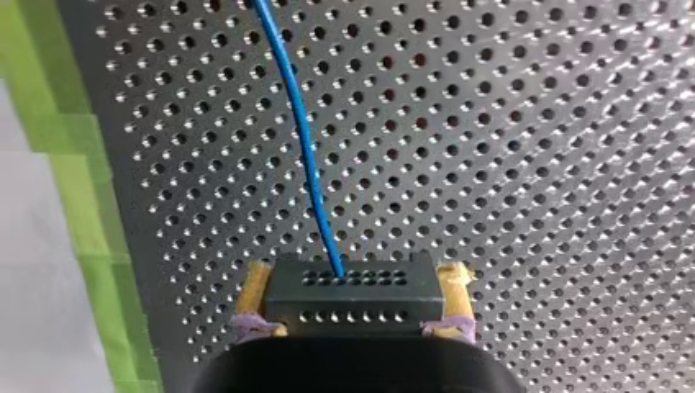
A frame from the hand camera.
The scene depth at pixel (56, 225) is 362 millimetres.
From where the picture was taken, pixel (605, 18) is about 291 millimetres away.
Pixel (86, 295) lies at roughly 389 millimetres from the camera.
Measured from the camera, the farther of pixel (495, 344) and pixel (410, 313) is pixel (495, 344).
Pixel (330, 182) lies at roughly 339 millimetres from the camera.
Pixel (648, 230) sits 352 millimetres from the camera.
